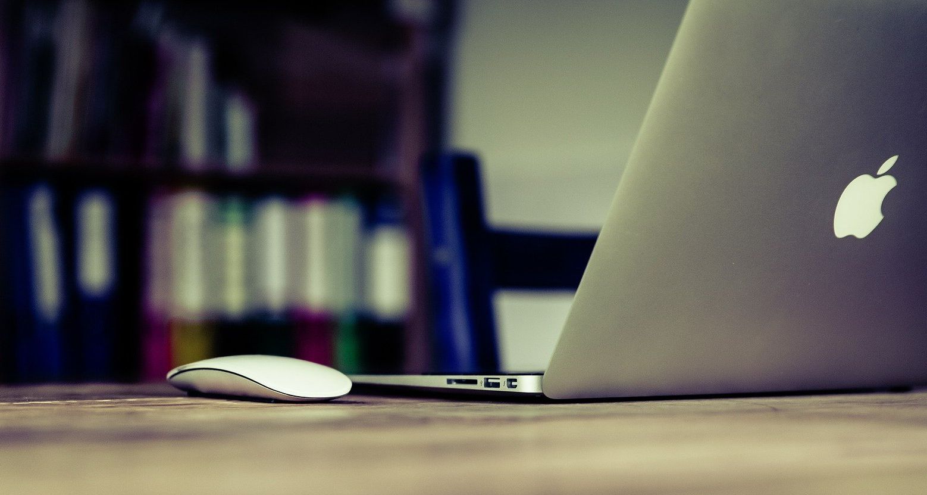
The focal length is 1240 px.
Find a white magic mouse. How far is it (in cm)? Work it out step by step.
Location: (262, 378)
Opposite edges: (169, 374), (350, 382)
Span in pixels = √((350 − 169)² + (382 − 374)²) = 181 px
Actual span ≈ 9.5 cm
Depth = focal length × actual span / span in pixels = 1240 × 9.5 / 181 = 65.1 cm
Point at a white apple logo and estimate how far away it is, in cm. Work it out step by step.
Location: (863, 202)
Opposite edges: (839, 237), (895, 155)
Span in pixels = √((895 − 839)² + (237 − 155)²) = 99 px
Actual span ≈ 5.2 cm
Depth = focal length × actual span / span in pixels = 1240 × 5.2 / 99 = 65.1 cm
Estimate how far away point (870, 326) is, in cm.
68.0
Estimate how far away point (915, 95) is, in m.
0.643
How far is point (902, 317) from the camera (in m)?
0.692
